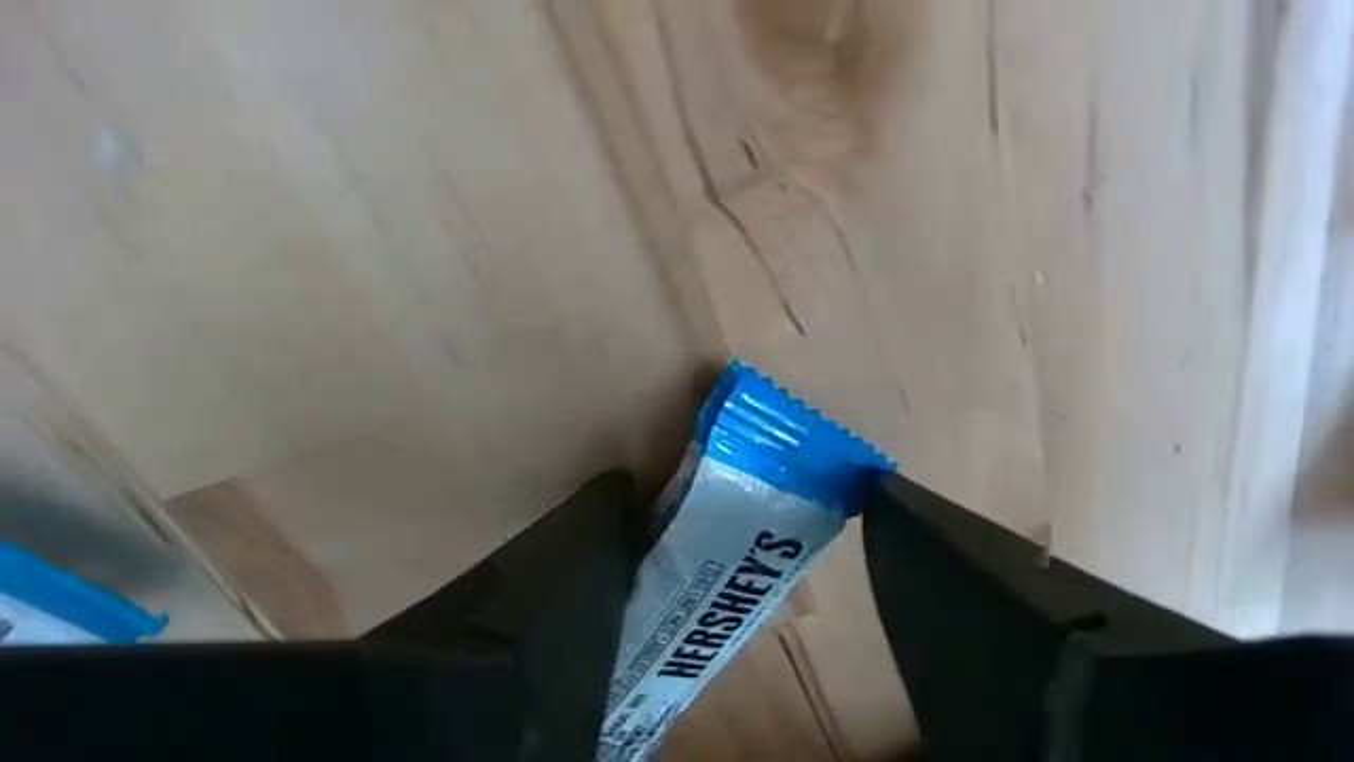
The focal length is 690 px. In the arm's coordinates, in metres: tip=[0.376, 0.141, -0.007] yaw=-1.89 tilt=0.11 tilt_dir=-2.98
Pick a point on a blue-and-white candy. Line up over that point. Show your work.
Blue-and-white candy: pixel (728, 555)
Spot straight below the gripper: (757, 497)
Offset right in the picture ≈ -0.005 m
Offset up in the picture ≈ -0.003 m
Picture right, in the arm's axes = (cos(yaw), sin(yaw)) = (cos(-1.89), sin(-1.89)) = (-0.314, -0.949)
Picture up, in the arm's axes = (-sin(yaw), cos(yaw)) = (0.949, -0.314)
Move = offset right * picture right + offset up * picture up = -0.005 * (-0.314, -0.949) + (-0.003) * (0.949, -0.314) = (-0.001, 0.006) m
Goal = tip + move = (0.376, 0.141) + (-0.001, 0.006) = (0.375, 0.147) m
Length of the move = sqrt((-0.001)^2 + 0.006^2) = 0.006 m
Lined up before the move (within 0.02 m)? 0.006 < 0.02, so yes
